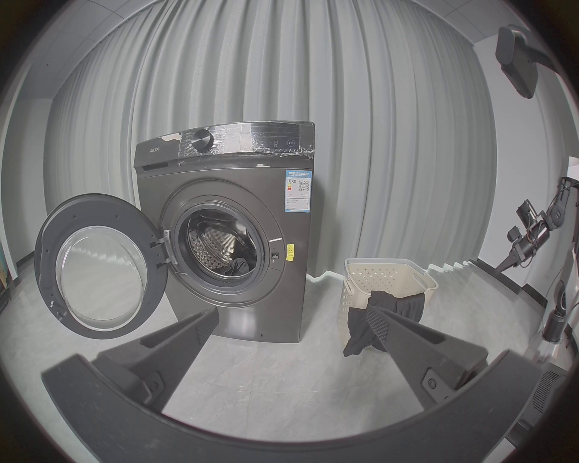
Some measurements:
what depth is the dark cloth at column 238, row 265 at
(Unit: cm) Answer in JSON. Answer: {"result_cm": 68}
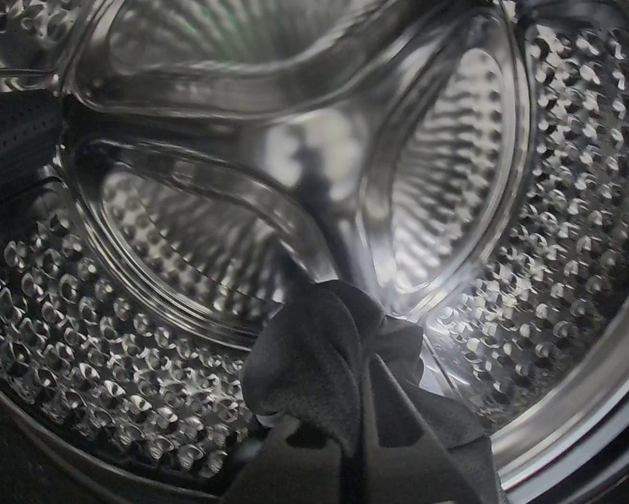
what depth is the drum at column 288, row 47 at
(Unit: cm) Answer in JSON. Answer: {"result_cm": 16}
